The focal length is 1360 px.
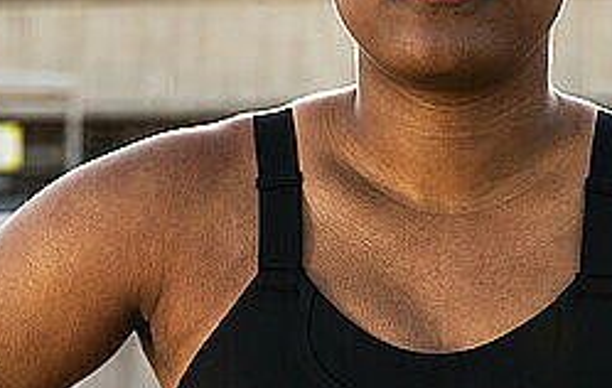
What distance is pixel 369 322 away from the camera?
3.06ft

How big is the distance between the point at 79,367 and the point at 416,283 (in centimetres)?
25

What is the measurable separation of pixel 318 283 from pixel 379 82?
152 mm

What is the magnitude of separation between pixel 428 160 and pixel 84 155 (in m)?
8.05

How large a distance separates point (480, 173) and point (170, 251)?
0.75 ft

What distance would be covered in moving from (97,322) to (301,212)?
16cm

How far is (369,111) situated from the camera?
101cm

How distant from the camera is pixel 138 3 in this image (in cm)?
911

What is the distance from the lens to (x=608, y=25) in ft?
27.6

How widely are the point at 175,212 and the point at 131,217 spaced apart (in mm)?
31

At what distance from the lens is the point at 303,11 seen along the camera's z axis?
8.83 metres

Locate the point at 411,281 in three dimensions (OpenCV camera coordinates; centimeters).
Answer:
(7, 6, 95)

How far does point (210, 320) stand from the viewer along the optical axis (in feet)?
3.16

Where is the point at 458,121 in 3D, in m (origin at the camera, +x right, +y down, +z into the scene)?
(0.11, -0.05, 0.97)

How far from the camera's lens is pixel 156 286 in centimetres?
99

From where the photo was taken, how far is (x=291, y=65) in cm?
884

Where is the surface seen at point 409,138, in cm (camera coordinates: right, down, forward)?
(7, -4, 99)

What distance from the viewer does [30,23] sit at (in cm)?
933
